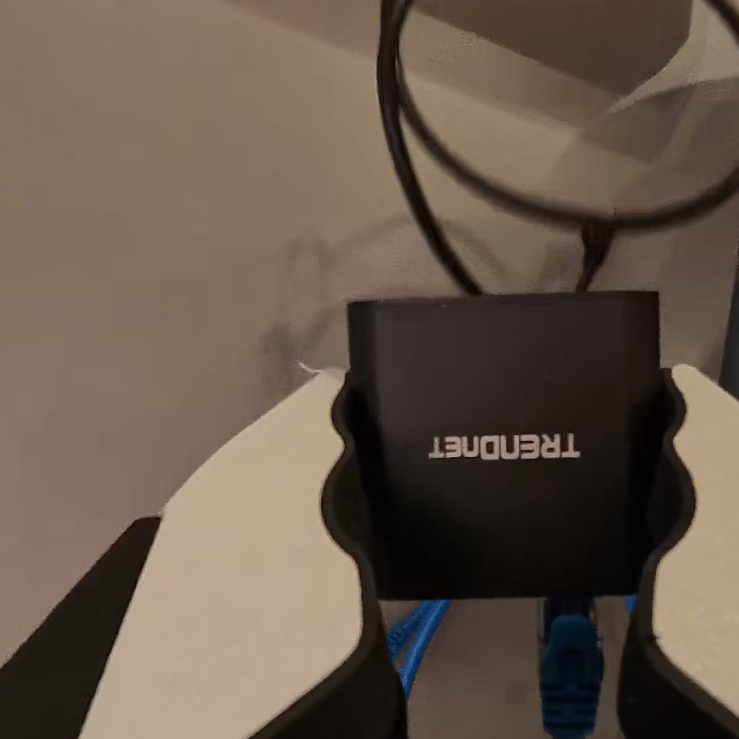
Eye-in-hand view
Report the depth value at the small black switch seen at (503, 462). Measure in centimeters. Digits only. 10.9
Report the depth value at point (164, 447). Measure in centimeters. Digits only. 31.3
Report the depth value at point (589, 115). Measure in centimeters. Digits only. 37.7
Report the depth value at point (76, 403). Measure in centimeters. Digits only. 31.2
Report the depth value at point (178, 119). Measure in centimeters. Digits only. 34.1
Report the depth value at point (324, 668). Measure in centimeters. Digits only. 7.0
